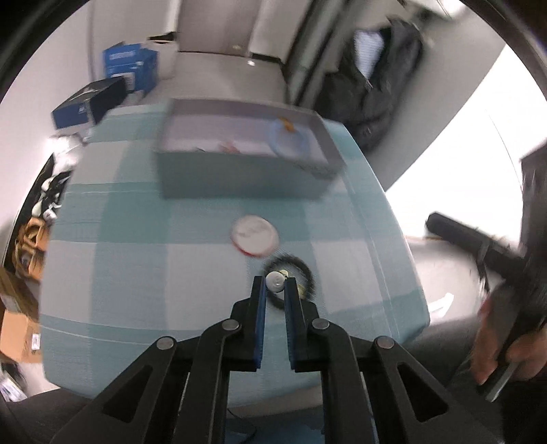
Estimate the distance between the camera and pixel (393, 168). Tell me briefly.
Close to 464 mm.
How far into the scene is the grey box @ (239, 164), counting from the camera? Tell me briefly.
Somewhere near 178 mm.
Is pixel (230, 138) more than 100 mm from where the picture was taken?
yes
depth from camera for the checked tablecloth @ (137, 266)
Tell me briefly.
Roughly 157 mm.
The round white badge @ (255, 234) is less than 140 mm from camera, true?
no
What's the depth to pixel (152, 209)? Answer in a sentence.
That's 186 mm.
